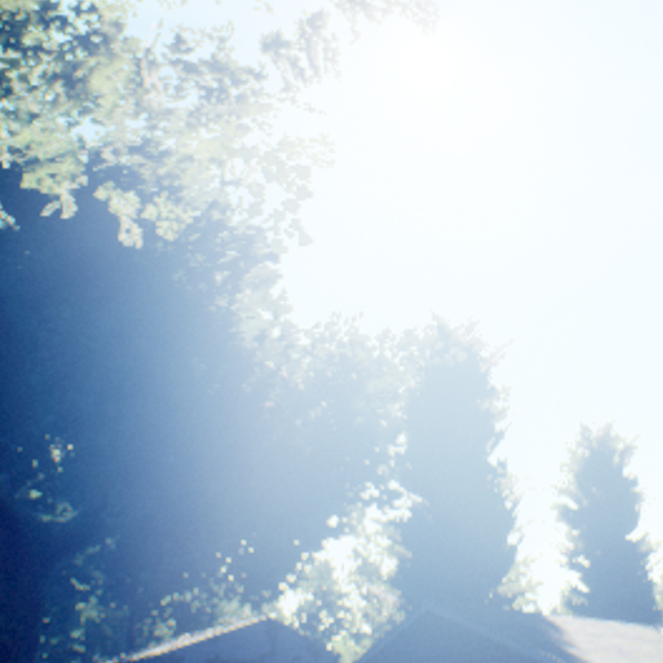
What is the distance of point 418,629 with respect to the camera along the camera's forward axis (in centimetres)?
2414

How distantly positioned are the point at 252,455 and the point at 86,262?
11.8 metres

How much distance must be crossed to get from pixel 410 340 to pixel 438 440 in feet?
20.8

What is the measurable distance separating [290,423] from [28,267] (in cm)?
1189

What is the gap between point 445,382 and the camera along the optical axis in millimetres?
32829

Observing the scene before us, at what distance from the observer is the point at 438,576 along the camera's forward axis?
110 feet

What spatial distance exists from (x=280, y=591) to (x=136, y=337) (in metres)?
14.0

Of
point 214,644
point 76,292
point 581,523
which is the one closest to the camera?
point 76,292

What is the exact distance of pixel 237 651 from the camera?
50.4 m

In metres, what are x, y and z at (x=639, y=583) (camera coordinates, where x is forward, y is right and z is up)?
(37.41, 14.66, -11.81)

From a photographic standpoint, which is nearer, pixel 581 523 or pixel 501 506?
pixel 501 506

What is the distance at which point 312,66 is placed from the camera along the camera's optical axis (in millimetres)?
13820

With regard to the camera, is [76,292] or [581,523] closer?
[76,292]

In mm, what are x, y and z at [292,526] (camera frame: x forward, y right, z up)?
(37082, -1223, -8138)

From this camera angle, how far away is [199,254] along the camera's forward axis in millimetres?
39712

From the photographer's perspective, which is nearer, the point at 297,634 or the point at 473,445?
the point at 473,445

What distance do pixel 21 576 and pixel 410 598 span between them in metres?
16.2

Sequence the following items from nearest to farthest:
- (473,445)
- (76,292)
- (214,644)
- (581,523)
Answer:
1. (76,292)
2. (473,445)
3. (581,523)
4. (214,644)

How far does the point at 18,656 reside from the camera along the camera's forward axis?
3753 centimetres

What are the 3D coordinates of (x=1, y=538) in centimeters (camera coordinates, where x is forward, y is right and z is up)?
(3852, -1305, -823)

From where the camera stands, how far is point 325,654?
175 ft

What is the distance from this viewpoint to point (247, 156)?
37.7 metres

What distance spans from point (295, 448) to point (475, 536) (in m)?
8.37
